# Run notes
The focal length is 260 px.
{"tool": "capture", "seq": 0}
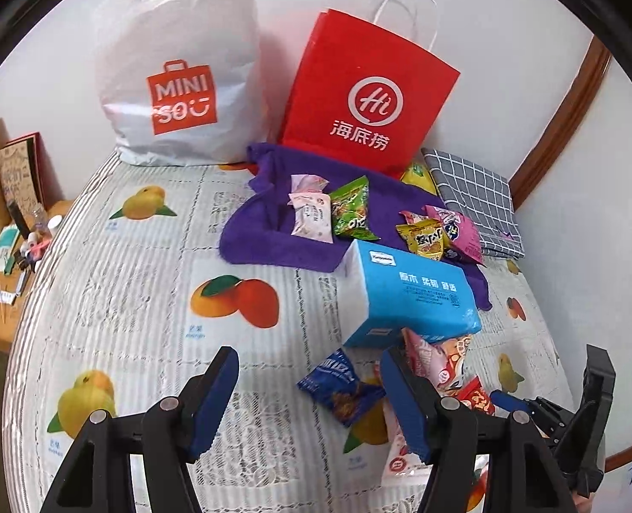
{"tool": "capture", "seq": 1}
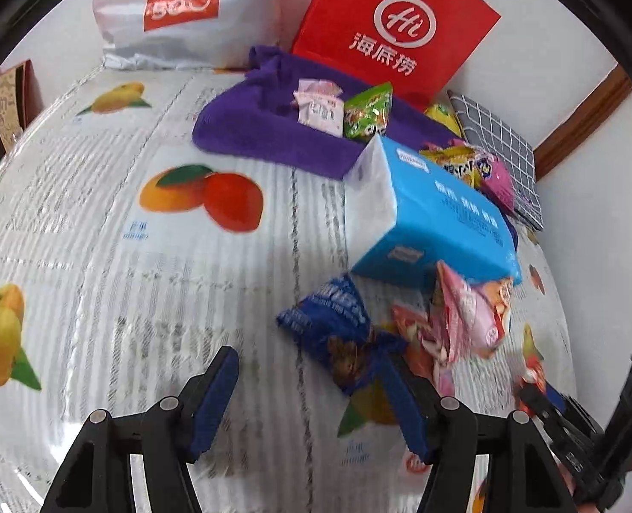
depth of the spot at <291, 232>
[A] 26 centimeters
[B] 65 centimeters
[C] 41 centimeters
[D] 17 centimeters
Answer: D
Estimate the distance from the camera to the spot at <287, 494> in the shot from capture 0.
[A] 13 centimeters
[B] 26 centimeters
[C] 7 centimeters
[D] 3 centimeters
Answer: A
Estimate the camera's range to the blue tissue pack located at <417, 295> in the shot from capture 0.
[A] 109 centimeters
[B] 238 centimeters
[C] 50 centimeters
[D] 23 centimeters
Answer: D
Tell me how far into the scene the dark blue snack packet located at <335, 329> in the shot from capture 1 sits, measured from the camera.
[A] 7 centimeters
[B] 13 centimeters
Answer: B
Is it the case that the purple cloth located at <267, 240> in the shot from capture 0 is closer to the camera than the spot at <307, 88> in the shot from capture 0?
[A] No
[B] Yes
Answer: B
